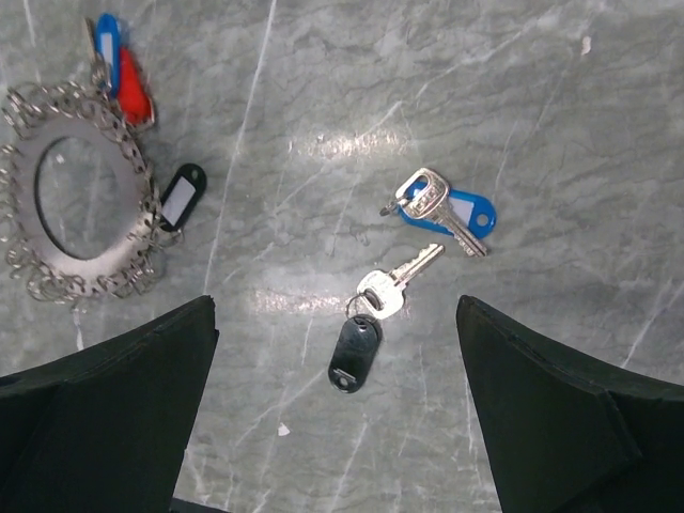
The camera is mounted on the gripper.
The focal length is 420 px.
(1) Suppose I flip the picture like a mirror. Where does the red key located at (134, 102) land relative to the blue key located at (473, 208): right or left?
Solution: right
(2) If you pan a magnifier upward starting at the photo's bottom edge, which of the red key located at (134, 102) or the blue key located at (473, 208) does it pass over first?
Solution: the blue key
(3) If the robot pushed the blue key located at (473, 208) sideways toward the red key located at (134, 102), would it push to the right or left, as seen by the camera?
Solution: left
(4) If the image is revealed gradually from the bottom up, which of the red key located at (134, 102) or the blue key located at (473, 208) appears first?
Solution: the blue key
